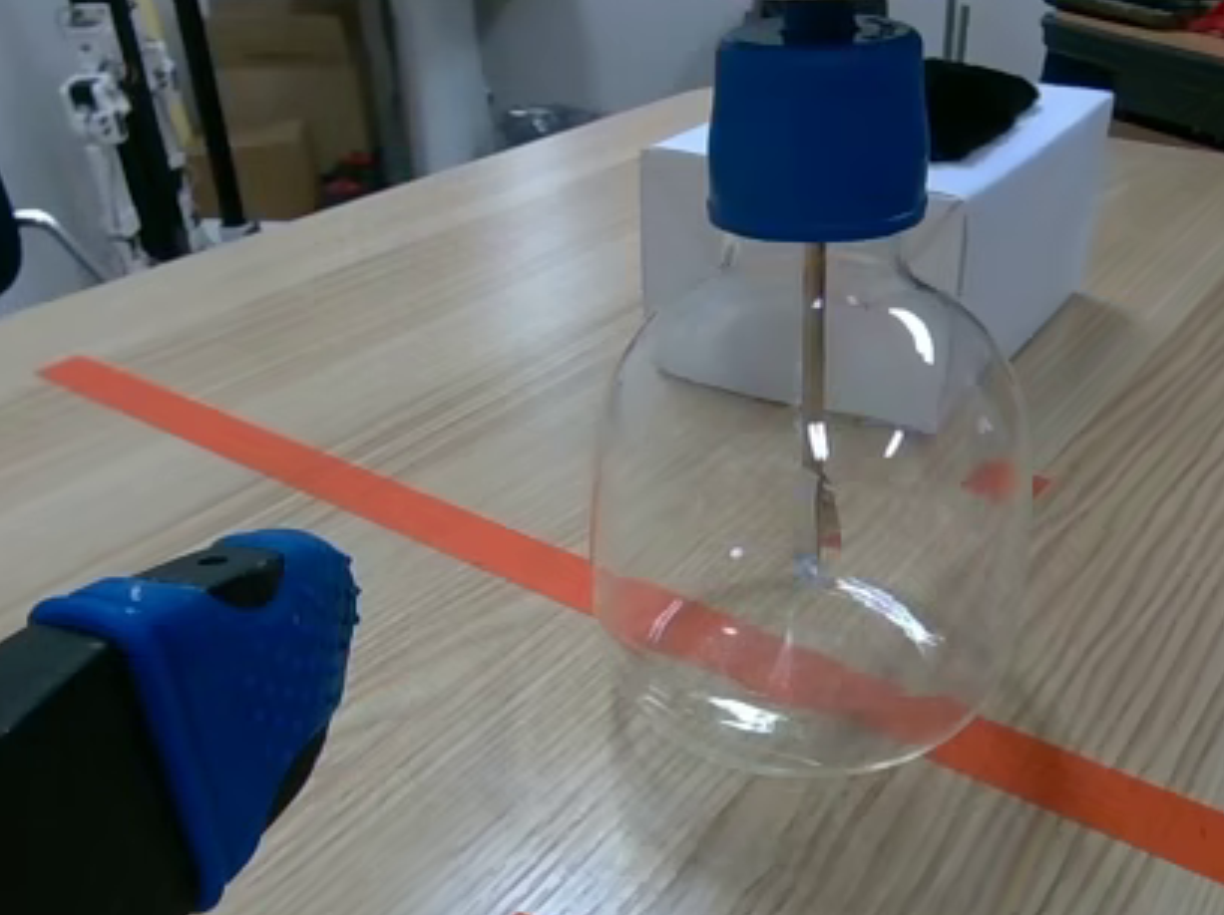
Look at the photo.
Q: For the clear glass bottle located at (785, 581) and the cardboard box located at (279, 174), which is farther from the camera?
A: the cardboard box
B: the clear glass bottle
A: A
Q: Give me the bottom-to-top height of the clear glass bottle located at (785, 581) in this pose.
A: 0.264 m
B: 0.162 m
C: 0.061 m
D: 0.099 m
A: D
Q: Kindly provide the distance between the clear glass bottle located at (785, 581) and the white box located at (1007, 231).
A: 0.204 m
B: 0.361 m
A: A
